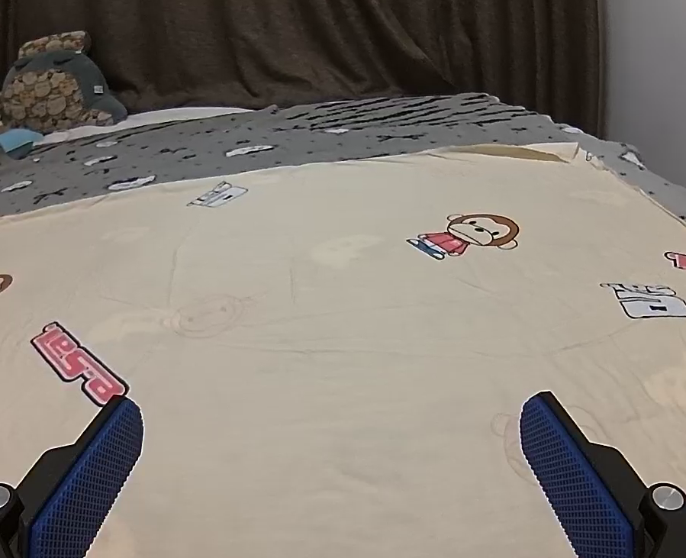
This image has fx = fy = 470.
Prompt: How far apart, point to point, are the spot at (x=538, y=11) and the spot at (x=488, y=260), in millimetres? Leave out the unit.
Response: 1565

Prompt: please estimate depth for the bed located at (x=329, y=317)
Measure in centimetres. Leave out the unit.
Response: 35.5

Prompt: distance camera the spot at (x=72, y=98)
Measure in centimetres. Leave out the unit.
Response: 149.2

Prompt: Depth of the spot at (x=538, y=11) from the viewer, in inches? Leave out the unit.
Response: 57.3

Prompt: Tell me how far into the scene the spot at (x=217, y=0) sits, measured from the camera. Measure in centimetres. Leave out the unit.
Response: 144.2

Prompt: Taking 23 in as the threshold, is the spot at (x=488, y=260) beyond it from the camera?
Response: No.

